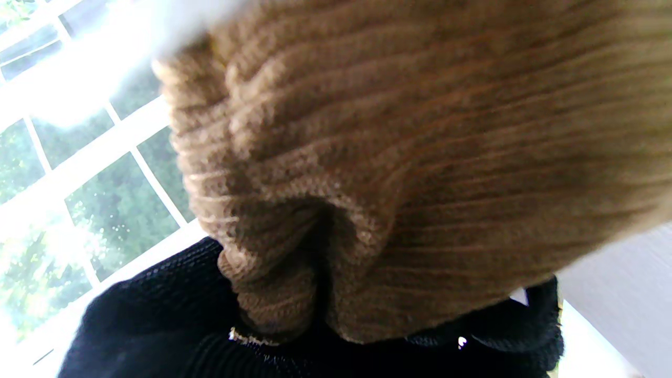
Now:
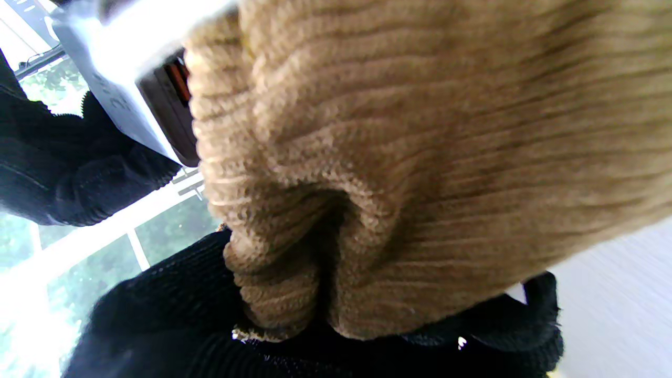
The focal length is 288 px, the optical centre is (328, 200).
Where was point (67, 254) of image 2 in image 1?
[78, 170]
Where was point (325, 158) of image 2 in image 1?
moved
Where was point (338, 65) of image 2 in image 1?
moved
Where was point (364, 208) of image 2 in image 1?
moved
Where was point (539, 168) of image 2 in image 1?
moved
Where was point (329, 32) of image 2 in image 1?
moved
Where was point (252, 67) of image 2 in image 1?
moved
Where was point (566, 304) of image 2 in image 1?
hidden
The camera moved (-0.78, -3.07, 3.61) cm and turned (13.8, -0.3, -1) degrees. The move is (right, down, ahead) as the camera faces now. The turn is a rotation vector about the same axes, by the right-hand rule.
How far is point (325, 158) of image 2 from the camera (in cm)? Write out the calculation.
Match in image 1: it moved, so can't triangulate
Depth ≈ 5.0 cm
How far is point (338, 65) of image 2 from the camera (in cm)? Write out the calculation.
Match in image 1: it moved, so can't triangulate
Depth ≈ 4.6 cm
